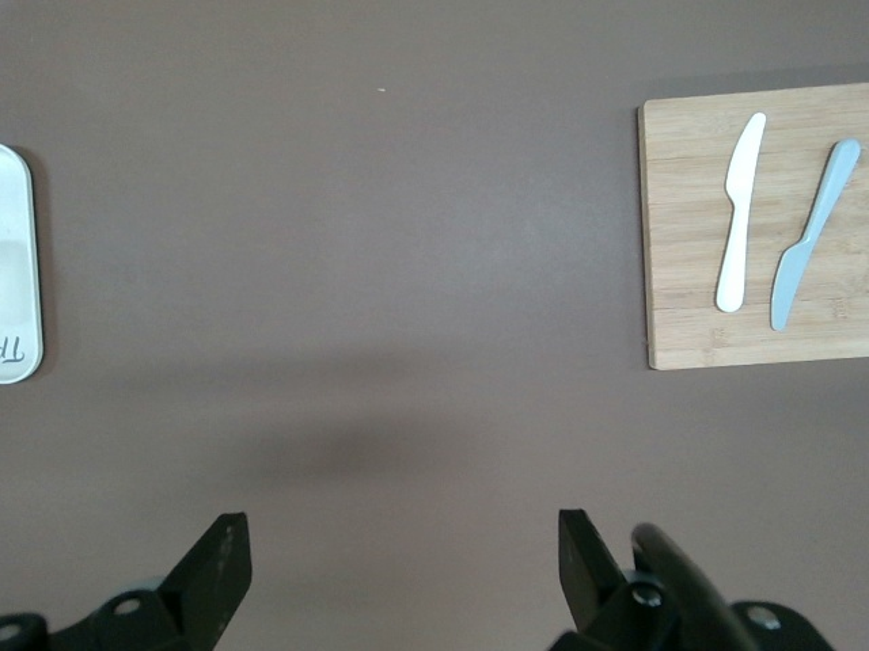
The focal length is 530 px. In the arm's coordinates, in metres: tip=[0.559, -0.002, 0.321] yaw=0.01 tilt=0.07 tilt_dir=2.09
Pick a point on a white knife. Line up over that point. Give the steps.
White knife: at (743, 163)
Going straight down, the gripper lands at: (434, 371)
Gap right in the picture ≈ 0.271 m
Gap up in the picture ≈ 0.182 m
Picture right, in the arm's axes = (cos(yaw), sin(yaw)) = (cos(0.01), sin(0.01)) = (1.000, 0.010)
Picture up, in the arm's axes = (-sin(yaw), cos(yaw)) = (-0.010, 1.000)
Move = gap right × picture right + gap up × picture up = 0.271 × (1.000, 0.010) + 0.182 × (-0.010, 1.000) = (0.269, 0.185) m
Target = tip + move = (0.559, -0.002) + (0.269, 0.185) = (0.828, 0.183) m
Distance to move = √(0.269² + 0.185²) = 0.326 m
Lined up already (within 0.02 m)? 0.326 ≥ 0.02, so no
